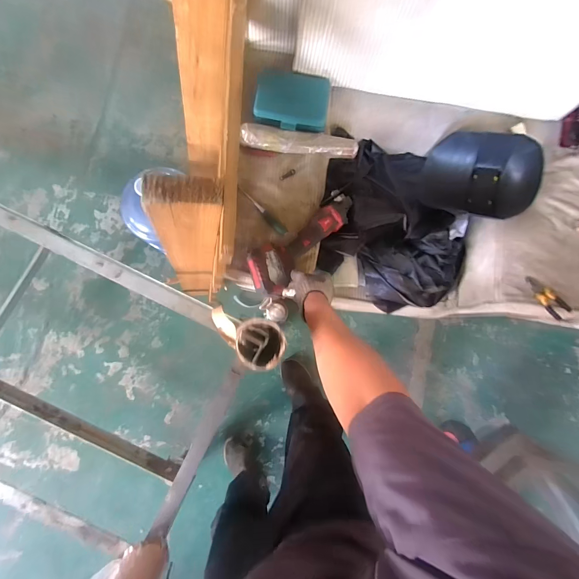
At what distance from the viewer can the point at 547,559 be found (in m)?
0.16

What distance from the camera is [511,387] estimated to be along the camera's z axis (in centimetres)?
141.6

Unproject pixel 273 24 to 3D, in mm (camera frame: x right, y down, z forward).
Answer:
(-41, -674, 771)

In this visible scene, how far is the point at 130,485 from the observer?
3.848 ft

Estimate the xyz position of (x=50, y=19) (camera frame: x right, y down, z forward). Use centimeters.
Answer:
(-106.9, -121.0, 135.8)

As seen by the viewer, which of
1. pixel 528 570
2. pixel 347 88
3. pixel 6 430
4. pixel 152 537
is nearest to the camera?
pixel 528 570

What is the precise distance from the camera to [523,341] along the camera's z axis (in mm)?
1420

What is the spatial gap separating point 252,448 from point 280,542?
0.80 metres

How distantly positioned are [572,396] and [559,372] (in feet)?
0.40

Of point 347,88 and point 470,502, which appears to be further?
point 347,88

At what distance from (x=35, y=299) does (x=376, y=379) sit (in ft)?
4.65

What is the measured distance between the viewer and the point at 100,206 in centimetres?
132.0

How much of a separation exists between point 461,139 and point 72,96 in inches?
63.57

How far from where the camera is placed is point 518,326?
141.1cm

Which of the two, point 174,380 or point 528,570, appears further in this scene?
point 174,380

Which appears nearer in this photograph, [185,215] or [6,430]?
[185,215]

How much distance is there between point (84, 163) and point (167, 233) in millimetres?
1137

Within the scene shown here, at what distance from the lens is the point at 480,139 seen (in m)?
0.86

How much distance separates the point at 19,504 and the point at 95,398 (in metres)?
0.56

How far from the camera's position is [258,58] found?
2.765 ft

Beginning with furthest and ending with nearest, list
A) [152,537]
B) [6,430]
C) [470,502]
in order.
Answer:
[6,430]
[152,537]
[470,502]

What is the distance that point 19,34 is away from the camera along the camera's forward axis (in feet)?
4.38

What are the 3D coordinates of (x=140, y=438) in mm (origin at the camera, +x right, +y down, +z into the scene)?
(-607, 607, 1240)
